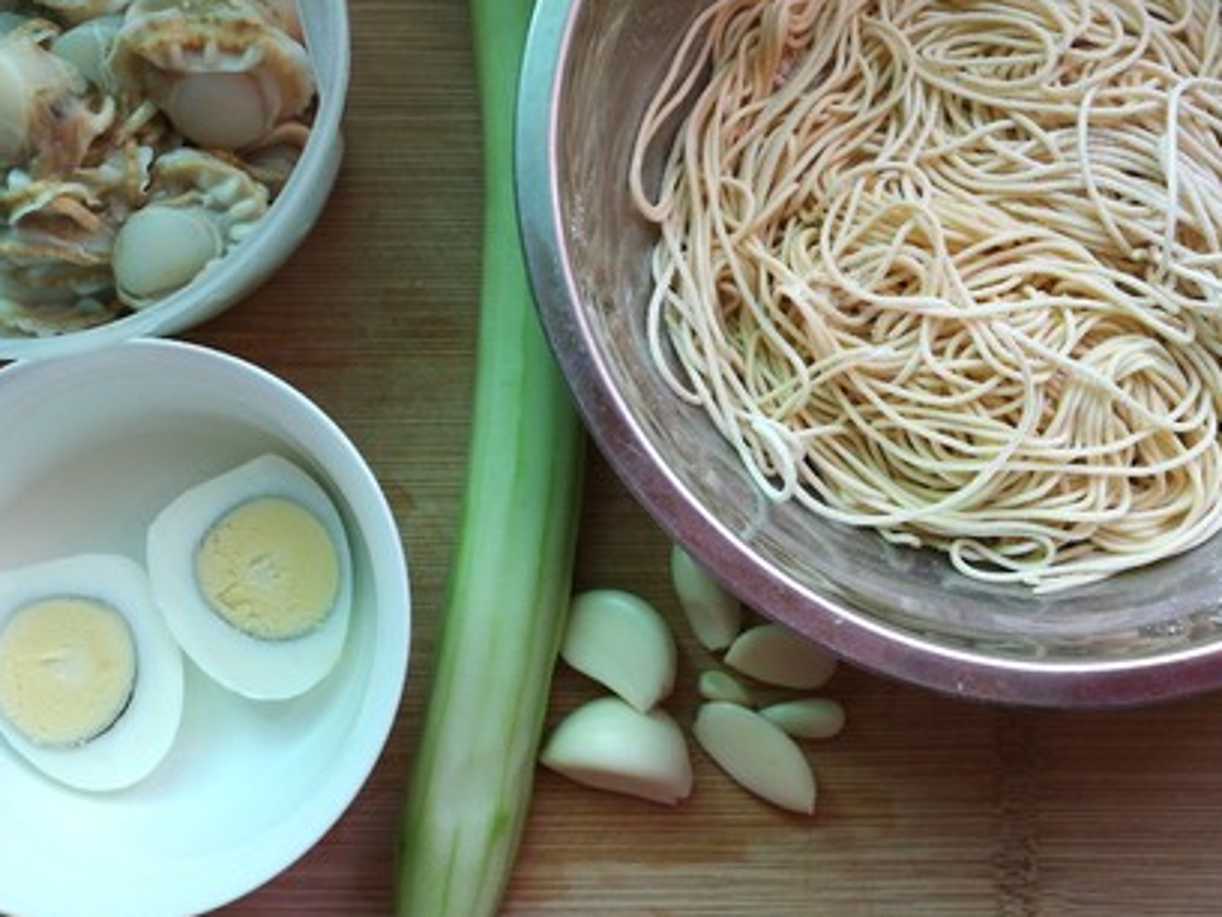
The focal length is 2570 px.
Q: Depth reading at the boiled egg half at pixel column 256, row 576?
A: 21.5 inches
Q: The peeled garlic clove at pixel column 621, row 750: how long?
A: 1.2 inches
Q: Determine the physical width of the egg yolk at pixel column 268, row 567.
A: 1.2 inches
Q: Any idea how wide the boiled egg half at pixel column 256, row 576 is?
A: 1.7 inches
Q: Measure the width of the peeled garlic clove at pixel column 621, row 750 from the image.
A: 0.7 inches
Q: Test: the egg white at pixel column 214, row 630 width greater than 0.9 inches? True or false?
A: True
